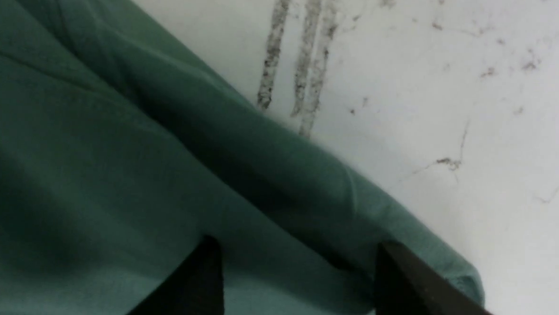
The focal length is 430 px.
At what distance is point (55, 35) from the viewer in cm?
11.9

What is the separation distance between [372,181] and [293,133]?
28 millimetres

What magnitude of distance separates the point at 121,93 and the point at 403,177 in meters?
0.087

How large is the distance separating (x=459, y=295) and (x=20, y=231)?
4.82 inches

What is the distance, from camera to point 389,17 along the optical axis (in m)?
0.112

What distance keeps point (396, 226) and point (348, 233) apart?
0.015 meters

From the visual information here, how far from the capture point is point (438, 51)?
114 millimetres

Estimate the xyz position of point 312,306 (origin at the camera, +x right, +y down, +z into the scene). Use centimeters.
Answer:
(1.1, 4.8, 13.9)

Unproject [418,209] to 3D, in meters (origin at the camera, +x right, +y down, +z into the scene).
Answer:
(0.043, 0.016, 0.133)

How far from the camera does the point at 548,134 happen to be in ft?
0.391

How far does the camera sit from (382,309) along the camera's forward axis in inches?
4.76

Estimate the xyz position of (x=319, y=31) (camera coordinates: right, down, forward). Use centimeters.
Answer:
(1.0, -3.4, 11.4)

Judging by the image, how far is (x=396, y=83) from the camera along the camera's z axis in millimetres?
120

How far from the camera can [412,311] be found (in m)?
0.083

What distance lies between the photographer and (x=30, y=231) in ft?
0.424

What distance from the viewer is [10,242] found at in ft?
0.422

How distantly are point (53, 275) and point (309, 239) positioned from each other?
0.080 meters
